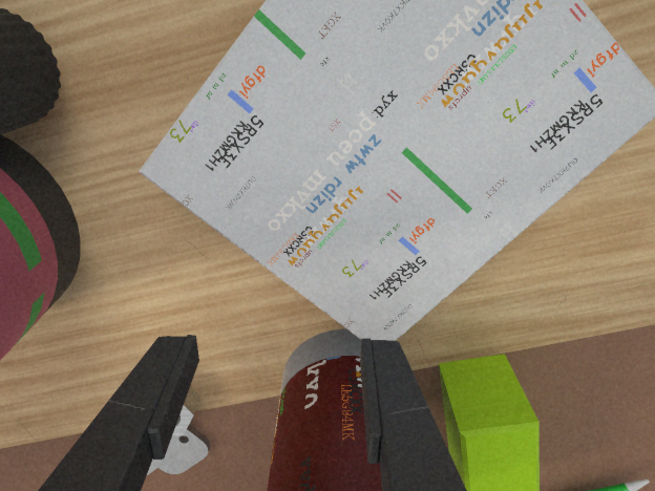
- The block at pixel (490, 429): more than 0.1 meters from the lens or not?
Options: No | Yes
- Yes
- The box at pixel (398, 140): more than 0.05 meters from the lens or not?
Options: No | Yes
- Yes
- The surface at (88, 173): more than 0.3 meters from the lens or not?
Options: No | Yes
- No
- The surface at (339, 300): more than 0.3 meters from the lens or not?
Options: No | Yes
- No
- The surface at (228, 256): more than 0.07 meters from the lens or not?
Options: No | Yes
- Yes
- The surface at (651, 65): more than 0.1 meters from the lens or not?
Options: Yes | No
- Yes
